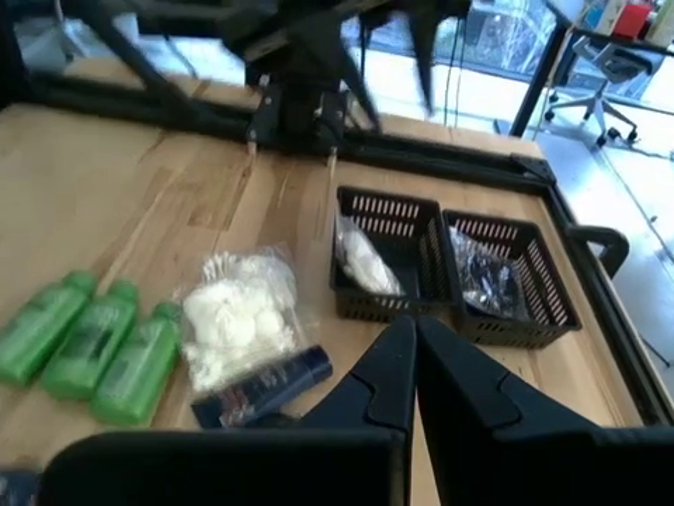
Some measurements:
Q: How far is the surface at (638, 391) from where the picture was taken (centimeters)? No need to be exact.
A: 40
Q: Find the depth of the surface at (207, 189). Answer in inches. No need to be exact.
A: 21
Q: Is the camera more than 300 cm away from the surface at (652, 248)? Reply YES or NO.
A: NO
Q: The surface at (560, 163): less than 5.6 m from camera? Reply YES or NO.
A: YES
